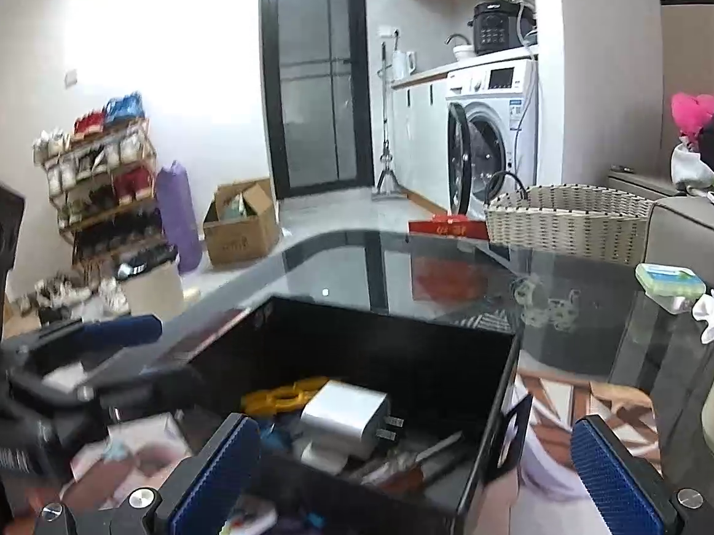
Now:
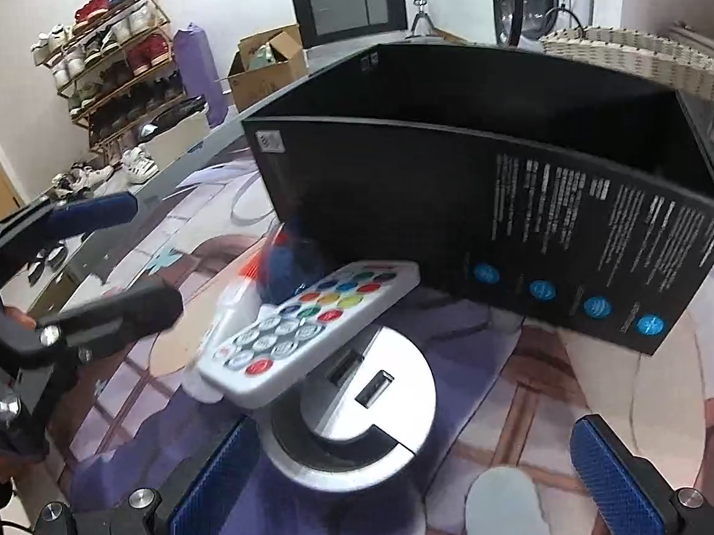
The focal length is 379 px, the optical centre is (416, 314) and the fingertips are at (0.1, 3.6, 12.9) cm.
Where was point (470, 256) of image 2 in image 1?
[303, 508]
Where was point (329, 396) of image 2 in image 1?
out of view
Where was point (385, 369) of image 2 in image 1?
out of view
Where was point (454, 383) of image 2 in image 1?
out of view
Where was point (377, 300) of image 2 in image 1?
[241, 534]
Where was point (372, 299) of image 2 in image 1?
[238, 532]
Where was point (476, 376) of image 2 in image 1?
out of view
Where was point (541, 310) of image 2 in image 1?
out of view
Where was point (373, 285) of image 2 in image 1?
[241, 521]
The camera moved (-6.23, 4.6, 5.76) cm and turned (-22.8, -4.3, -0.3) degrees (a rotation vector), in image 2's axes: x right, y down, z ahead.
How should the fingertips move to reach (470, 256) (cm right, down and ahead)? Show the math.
In image 1: (303, 508)
Lens distortion: too large to triangulate
Depth ≈ 13.4 cm
Right of the camera = (x - centre x) * depth / focal length = (470 - 416) * 13.4 / 379 = 1.9 cm
Down from the camera = (y - centre y) * depth / focal length = (256 - 314) * 13.4 / 379 = -2.1 cm
Offset = (right, down, depth) - fingertips = (1.9, -2.1, 13.4) - (0.1, 3.6, 12.9) = (1.8, -5.7, 0.5) cm
Between the fingers? no
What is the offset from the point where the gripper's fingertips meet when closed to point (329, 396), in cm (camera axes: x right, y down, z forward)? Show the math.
In image 1: out of view, so can't triangulate
Depth ≈ 11.2 cm
Right of the camera ≈ -2.7 cm
Down from the camera ≈ 2.5 cm
Offset = (right, down, depth) - fingertips = (-2.7, 2.5, 11.2) - (0.1, 3.6, 12.9) = (-2.8, -1.1, -1.7) cm
Between the fingers? maybe
